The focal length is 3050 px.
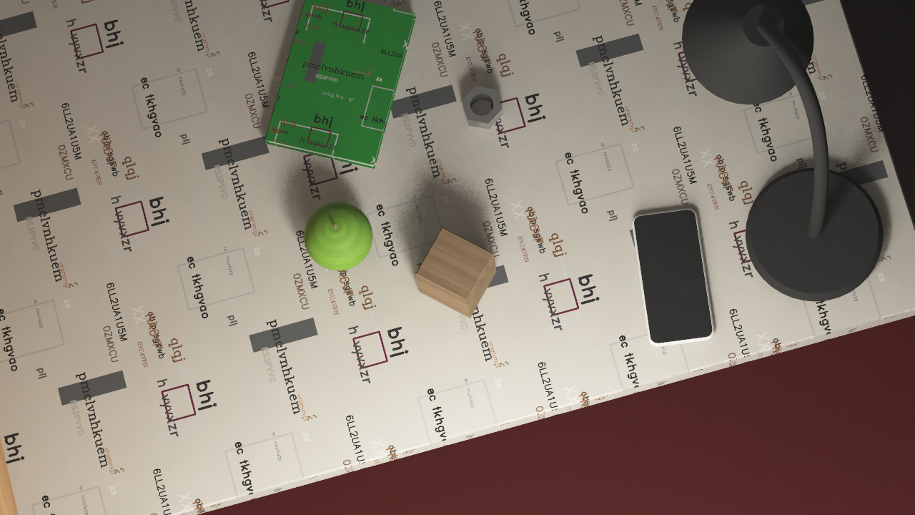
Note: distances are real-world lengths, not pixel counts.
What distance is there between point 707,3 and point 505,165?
361mm

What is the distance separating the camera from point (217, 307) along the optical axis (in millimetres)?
3201

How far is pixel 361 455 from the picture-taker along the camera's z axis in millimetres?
3152

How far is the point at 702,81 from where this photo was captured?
9.762 ft

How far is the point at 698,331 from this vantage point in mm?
3161

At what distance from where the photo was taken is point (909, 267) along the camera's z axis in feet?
10.42

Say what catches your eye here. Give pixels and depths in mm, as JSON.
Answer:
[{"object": "nut", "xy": [481, 95], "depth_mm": 3233}]

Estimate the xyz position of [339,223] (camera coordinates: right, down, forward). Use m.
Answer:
(-0.121, -0.035, 3.150)

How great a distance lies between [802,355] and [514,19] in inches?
32.74

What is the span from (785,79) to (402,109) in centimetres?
47.4

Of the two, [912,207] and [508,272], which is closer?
[508,272]

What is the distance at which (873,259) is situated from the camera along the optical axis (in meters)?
3.16

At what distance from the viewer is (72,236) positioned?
127.12 inches

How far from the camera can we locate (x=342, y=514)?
387.7 centimetres

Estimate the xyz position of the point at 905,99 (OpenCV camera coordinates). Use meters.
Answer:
(0.522, -0.185, 3.554)

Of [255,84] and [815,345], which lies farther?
[815,345]

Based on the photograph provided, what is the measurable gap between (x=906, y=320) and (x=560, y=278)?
85.8 centimetres
